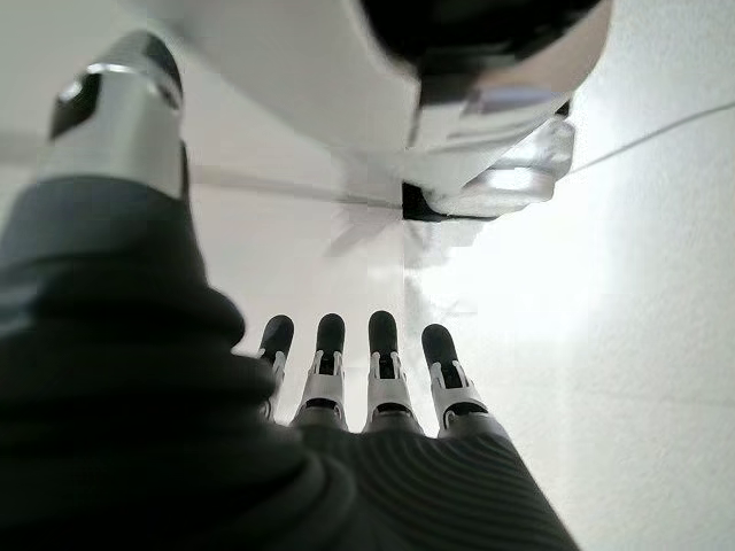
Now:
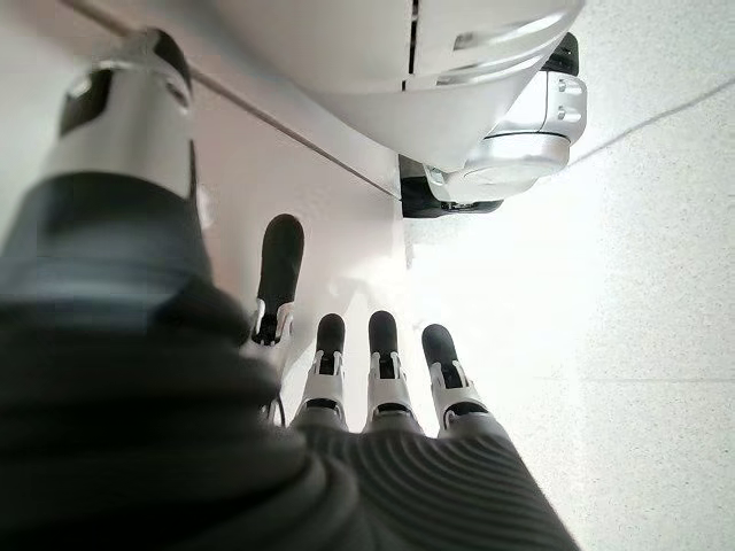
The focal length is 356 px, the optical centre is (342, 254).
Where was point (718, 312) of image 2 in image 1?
[715, 336]
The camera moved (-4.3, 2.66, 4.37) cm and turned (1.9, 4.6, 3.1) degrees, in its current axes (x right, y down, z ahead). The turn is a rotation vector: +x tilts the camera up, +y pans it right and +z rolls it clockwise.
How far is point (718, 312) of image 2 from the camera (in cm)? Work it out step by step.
Match in image 1: (715, 336)
Lens distortion: too large to triangulate
Estimated depth ≈ 56.7 cm
